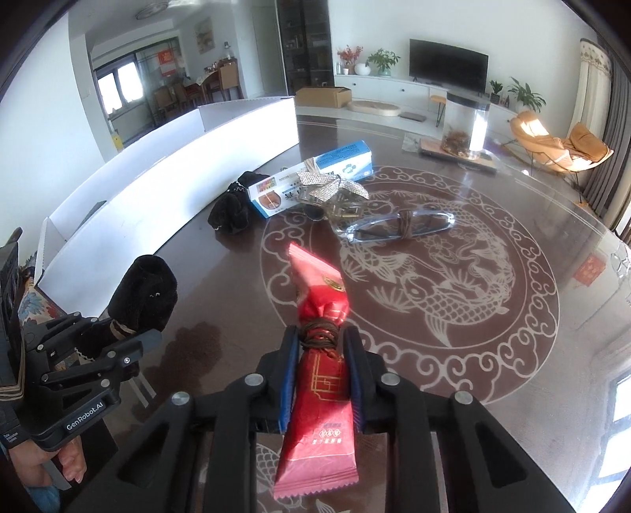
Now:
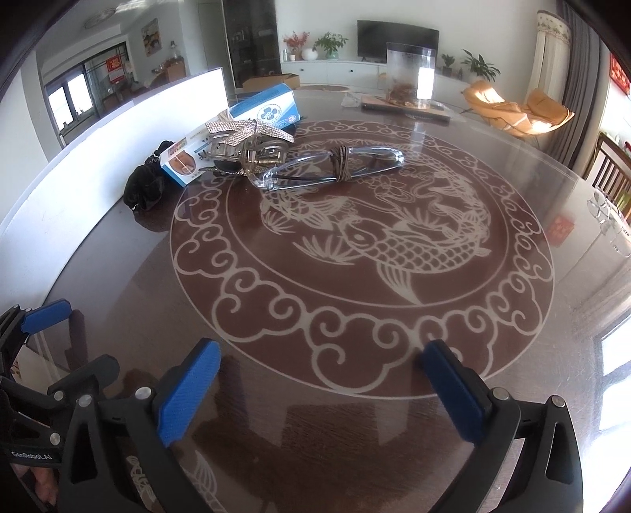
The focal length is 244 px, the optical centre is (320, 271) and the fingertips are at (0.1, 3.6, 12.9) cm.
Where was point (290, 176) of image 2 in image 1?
[365, 230]
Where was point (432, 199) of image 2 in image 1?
[472, 261]
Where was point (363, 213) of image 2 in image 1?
[419, 270]
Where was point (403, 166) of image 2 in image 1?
[453, 227]
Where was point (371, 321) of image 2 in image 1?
[417, 355]
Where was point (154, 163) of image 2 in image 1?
[239, 192]
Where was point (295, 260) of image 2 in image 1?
[368, 304]
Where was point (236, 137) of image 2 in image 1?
[323, 191]
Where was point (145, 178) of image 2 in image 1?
[234, 208]
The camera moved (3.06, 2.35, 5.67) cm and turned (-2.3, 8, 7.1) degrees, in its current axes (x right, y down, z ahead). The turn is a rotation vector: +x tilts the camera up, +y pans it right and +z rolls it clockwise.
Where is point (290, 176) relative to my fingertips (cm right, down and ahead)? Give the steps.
In image 1: (365, 230)
Lens distortion: too large to triangulate
Depth ~ 19.2 cm
Right of the camera ~ -2.4 cm
Down from the camera ~ -7.9 cm
From the fingertips = (right, down, depth) - fingertips = (-2.4, -7.9, 19.2) - (0.1, 3.6, 12.9) = (-2.5, -11.5, 6.3) cm
Between the fingers? no
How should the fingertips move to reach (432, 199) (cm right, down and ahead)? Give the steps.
In image 1: (472, 261)
Lens distortion: too large to triangulate
Depth ~ 18.6 cm
Right of the camera ~ 9.6 cm
Down from the camera ~ -6.2 cm
From the fingertips = (right, down, depth) - fingertips = (9.6, -6.2, 18.6) - (0.1, 3.6, 12.9) = (9.5, -9.8, 5.7) cm
Between the fingers? no
